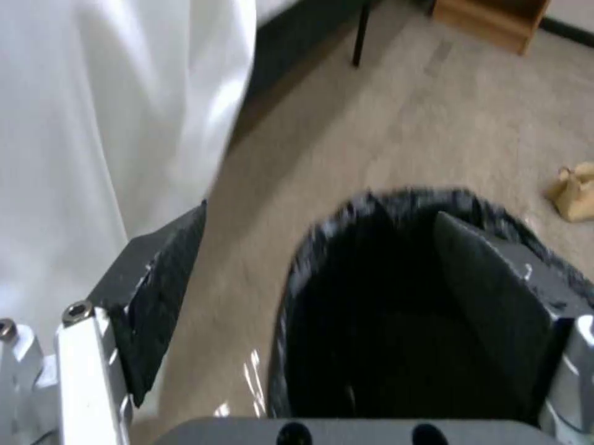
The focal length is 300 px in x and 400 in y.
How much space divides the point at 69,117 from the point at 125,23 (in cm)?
3.7

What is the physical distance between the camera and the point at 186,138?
0.172 meters

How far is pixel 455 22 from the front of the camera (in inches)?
52.31

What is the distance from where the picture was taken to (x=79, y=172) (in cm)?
13.5

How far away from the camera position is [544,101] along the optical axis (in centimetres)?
106.1

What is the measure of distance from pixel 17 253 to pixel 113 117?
0.065m

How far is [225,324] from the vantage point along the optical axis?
0.478 m

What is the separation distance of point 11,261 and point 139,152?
6.6cm

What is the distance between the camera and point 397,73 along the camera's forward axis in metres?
1.019

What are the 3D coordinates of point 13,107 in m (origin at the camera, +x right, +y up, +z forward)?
(-0.108, 0.032, 0.113)

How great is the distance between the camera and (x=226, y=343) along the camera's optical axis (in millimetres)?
462

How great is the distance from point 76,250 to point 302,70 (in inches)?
34.83

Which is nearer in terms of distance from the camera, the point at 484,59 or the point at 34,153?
the point at 34,153

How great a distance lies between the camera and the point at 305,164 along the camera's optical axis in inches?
27.68

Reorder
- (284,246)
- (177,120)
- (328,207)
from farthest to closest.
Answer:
(328,207) > (284,246) > (177,120)

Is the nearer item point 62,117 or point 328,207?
point 62,117

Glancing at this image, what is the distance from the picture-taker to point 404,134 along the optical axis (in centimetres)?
82.9

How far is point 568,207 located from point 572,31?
115.5cm

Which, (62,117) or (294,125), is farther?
(294,125)

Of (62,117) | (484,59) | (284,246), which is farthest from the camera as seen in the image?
(484,59)

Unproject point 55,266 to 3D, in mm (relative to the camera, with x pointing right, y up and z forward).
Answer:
(-121, -17, 149)

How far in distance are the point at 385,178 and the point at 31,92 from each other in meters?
0.683

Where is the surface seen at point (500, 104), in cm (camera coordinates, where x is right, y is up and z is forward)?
(68.7, 29.3, 100.6)
